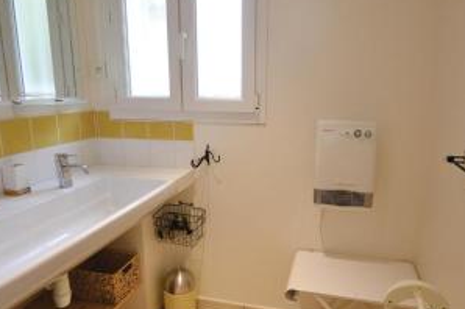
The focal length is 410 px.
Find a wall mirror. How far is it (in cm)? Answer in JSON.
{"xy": [14, 22], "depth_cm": 134.4}
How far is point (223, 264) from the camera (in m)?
1.766
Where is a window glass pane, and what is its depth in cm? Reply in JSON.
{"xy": [219, 8], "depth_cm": 155.8}
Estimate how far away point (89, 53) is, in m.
1.679
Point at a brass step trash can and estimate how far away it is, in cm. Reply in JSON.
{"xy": [180, 301], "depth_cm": 166.5}
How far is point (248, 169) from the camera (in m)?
1.648
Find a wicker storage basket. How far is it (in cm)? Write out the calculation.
Position in the image: (106, 277)
Opposite edges: (70, 286), (139, 267)
Size in pixels = sqrt((139 - 70)^2 + (286 - 267)^2) = 72 px
True size ≈ 24.8 cm
Depth = focal length * true size / size in pixels = 410 * 24.8 / 72 = 141.2 cm
